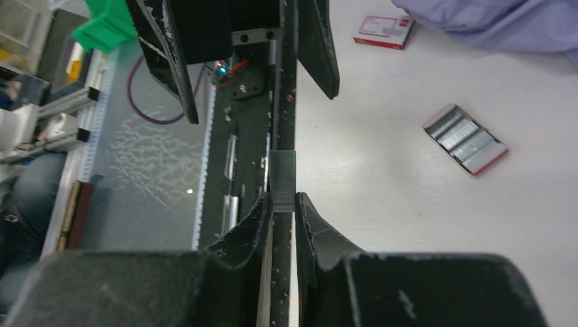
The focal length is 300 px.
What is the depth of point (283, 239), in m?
0.383
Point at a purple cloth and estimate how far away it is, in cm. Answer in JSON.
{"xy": [508, 25], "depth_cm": 27.9}
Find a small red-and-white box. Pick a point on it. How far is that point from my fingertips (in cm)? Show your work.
Where the fingertips would meet: pixel (284, 197), depth ≈ 15.0 cm
Small red-and-white box: pixel (384, 30), depth ≈ 37.2 cm
Ahead = object depth - fingertip depth = 37.2 - 15.0 = 22.2 cm
Right of the fingertips ≈ 12.4 cm
Down from the fingertips ≈ -18.6 cm
Total distance = sqrt(ahead^2 + right^2 + down^2) = sqrt(22.2^2 + 12.4^2 + (-18.6)^2) = 31.5 cm
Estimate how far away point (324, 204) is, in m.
0.363
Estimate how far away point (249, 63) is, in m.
0.478
